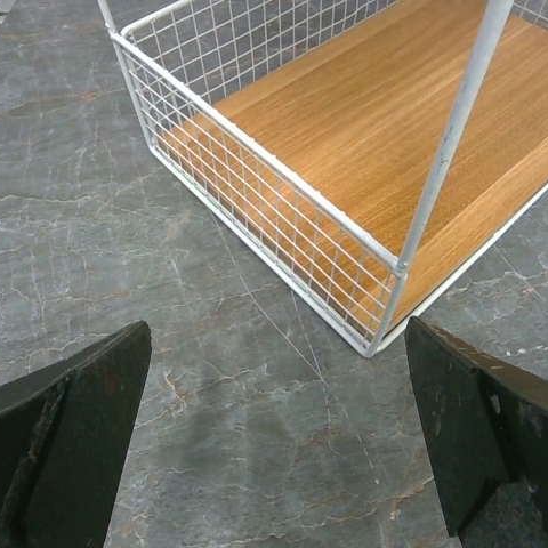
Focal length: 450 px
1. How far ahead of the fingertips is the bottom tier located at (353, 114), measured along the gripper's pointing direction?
0.189 metres
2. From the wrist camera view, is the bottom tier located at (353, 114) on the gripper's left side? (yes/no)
no
